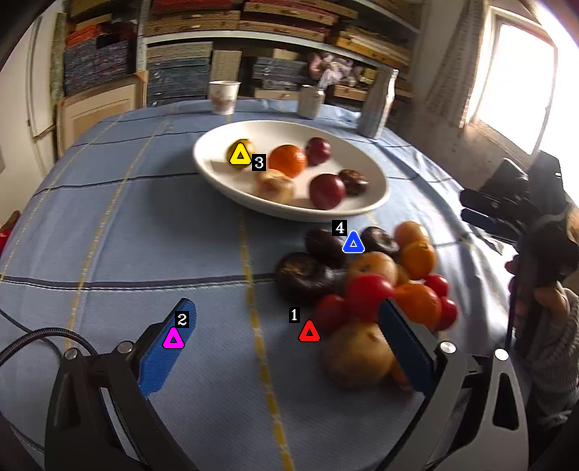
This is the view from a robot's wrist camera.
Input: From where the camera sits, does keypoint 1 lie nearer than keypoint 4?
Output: Yes
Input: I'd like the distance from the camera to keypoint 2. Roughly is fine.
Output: ~8 centimeters
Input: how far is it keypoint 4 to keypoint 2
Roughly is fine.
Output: ~19 centimeters
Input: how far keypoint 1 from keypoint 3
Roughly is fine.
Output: ~20 centimeters
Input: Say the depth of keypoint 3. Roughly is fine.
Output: ~25 centimeters
